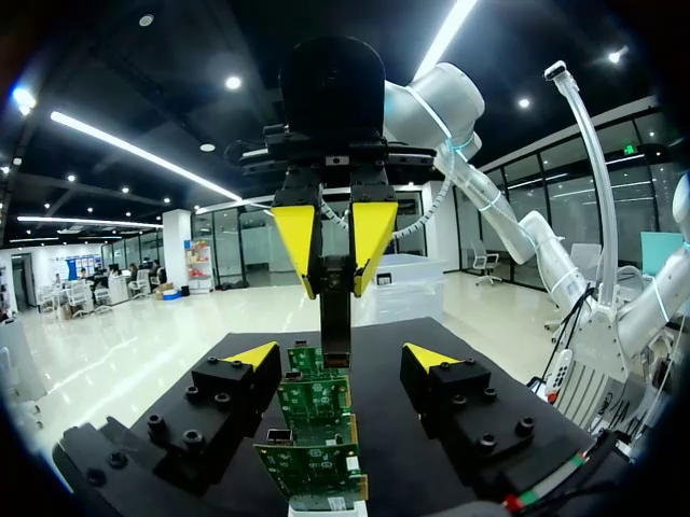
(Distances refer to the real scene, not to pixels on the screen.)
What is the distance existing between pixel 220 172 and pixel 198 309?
8.986 feet

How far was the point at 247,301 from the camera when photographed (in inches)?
164.77

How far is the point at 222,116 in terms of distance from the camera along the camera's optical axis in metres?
2.15

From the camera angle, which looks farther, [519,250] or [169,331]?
[169,331]

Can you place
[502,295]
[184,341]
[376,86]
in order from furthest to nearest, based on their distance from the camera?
[502,295] > [184,341] > [376,86]

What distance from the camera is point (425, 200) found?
5467mm

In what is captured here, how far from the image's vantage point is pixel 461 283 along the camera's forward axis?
176.98 inches

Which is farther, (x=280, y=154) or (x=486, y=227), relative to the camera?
(x=486, y=227)

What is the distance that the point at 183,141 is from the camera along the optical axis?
236.1 cm

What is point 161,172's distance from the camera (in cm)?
302.7

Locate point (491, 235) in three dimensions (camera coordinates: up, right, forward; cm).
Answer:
(61.5, 328.3, 442.3)

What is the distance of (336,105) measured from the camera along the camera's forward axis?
0.403 feet

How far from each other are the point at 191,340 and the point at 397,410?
9.655 feet

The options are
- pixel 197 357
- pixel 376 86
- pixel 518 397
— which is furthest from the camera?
pixel 197 357

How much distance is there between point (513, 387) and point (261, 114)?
329.4 centimetres

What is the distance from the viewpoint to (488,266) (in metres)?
4.16

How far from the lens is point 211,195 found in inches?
194.04

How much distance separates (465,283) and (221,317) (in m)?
4.80

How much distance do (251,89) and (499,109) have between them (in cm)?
316.0

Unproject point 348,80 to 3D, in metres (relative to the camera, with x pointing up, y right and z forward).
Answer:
(0.114, 0.001, 0.109)

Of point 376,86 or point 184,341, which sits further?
point 184,341

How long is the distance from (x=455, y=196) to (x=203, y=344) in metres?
6.05

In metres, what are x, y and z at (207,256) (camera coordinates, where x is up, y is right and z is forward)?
(0.133, -3.495, 4.917)
